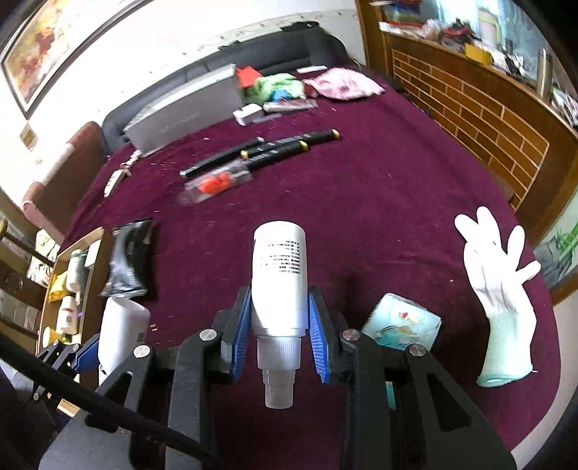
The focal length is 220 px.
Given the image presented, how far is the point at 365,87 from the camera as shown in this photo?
34.8 cm

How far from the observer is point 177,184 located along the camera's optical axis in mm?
346

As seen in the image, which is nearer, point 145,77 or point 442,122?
point 442,122

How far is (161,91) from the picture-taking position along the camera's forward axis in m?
1.09

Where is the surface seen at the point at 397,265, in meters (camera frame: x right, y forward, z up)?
(0.108, 0.180, -0.026)

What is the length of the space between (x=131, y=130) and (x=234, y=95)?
257 millimetres

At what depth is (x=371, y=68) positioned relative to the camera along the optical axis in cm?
111.2

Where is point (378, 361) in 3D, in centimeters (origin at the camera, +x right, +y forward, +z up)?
(3.4, 6.1, -4.1)

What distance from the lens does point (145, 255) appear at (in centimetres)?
26.3

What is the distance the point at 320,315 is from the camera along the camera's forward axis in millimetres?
90

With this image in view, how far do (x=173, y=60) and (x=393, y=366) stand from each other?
1.85m

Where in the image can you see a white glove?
[498, 289]

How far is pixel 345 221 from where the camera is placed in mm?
220

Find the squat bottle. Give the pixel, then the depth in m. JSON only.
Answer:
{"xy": [121, 327], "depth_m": 0.107}

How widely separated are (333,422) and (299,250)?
0.454 feet

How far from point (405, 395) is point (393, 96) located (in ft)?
1.57

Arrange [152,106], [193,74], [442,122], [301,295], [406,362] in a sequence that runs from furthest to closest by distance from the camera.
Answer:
[193,74], [442,122], [152,106], [301,295], [406,362]

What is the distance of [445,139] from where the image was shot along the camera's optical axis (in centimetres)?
24.2

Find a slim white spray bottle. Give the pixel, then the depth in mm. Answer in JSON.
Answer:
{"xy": [279, 278], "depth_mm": 103}

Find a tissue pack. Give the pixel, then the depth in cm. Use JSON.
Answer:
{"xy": [401, 325], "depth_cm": 13.6}

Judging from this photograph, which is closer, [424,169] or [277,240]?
[277,240]
